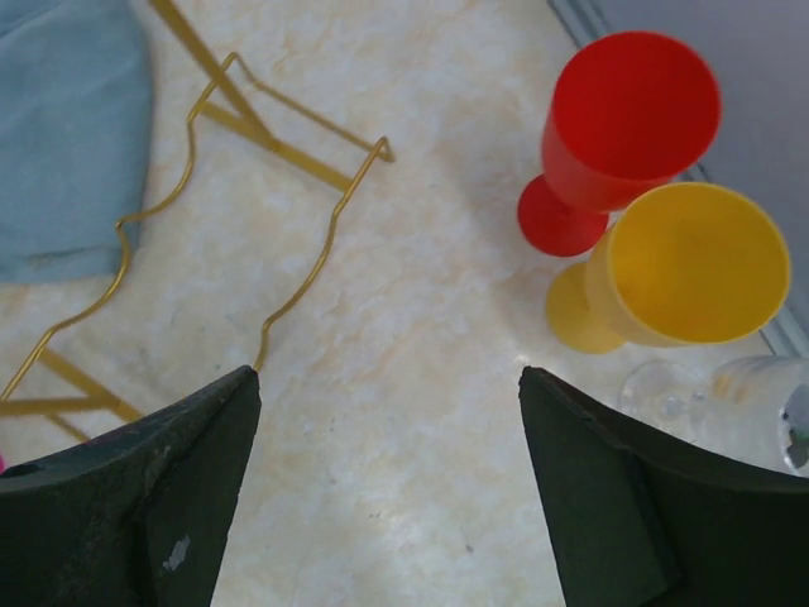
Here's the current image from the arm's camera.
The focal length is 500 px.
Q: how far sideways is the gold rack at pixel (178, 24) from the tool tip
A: left by 4.4 inches
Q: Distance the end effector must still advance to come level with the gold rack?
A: 7.6 inches
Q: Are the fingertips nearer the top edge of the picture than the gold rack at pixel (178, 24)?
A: no
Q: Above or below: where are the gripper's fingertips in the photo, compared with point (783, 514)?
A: above
